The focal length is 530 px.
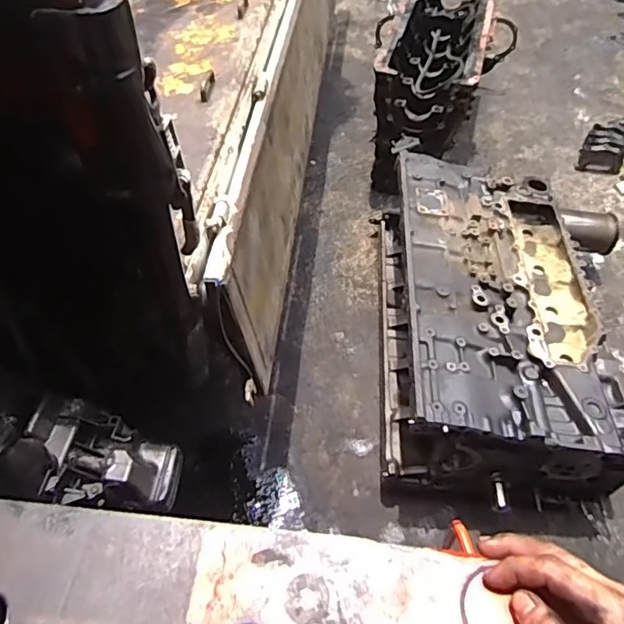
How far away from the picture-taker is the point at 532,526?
1.383 metres

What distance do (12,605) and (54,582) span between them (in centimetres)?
2.9

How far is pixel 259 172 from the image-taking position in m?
1.059

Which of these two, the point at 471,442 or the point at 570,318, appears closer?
the point at 471,442

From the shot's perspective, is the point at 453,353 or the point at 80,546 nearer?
the point at 80,546

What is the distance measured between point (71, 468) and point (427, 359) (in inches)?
29.75

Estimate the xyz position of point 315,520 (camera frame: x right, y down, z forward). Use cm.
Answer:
(0.5, 52.7, 141.3)

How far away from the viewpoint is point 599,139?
2214 millimetres

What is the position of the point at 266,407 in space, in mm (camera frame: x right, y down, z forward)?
(-139, 277, 1607)

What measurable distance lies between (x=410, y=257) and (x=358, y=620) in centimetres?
112.2

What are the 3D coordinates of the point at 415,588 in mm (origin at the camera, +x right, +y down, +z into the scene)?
(72, 193, 396)

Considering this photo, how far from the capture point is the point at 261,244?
107.3 centimetres

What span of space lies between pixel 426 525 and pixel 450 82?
1378 mm

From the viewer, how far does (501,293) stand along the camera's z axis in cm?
138.8

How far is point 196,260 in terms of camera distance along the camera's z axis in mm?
871

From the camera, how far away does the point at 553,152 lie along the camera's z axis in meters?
2.303

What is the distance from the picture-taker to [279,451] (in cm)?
152.3

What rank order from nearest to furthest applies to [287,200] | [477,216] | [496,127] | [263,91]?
[263,91] < [287,200] < [477,216] < [496,127]

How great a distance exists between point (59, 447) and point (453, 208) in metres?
1.224

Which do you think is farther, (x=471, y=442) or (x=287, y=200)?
(x=287, y=200)

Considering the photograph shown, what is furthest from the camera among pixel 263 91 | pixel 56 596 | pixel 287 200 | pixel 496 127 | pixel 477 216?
pixel 496 127

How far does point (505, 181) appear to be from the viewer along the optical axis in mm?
1724

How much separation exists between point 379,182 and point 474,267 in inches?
33.22
